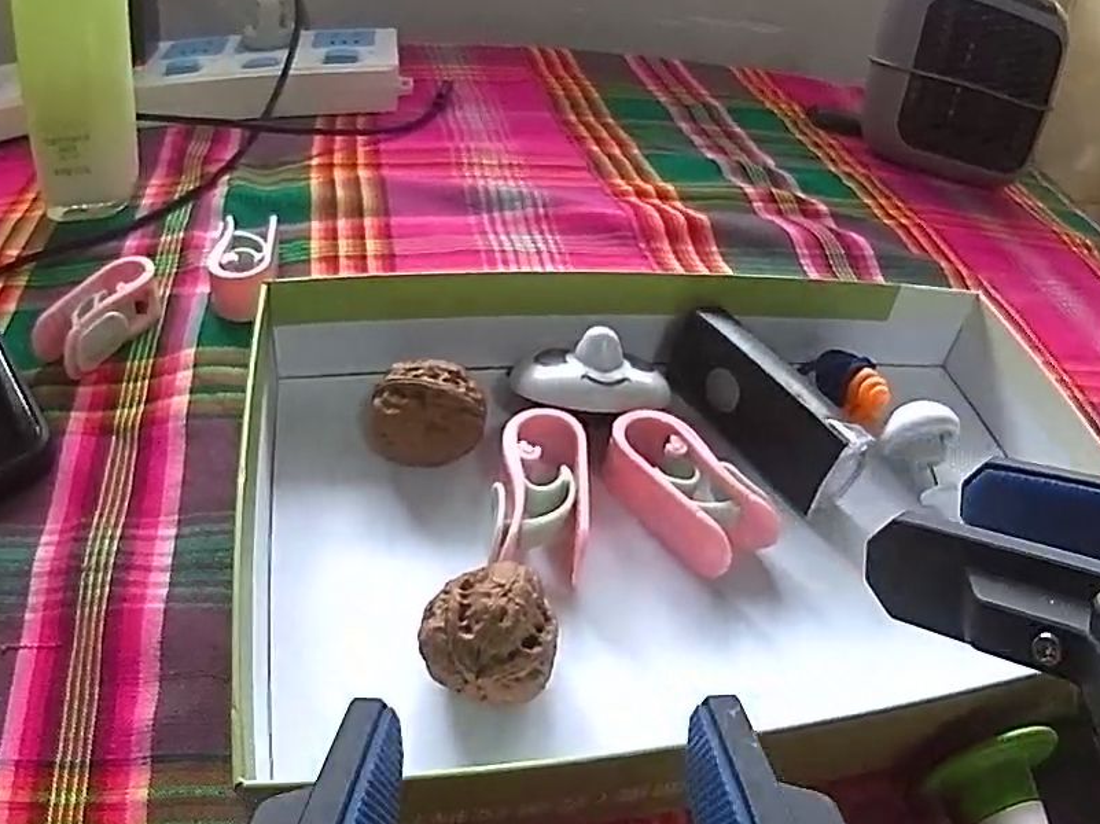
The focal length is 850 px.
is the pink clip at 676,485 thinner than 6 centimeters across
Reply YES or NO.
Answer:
YES
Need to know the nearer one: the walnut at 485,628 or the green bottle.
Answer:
the walnut
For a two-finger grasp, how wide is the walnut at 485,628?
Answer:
~2.8 centimeters
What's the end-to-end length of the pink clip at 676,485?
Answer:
~4.9 centimeters
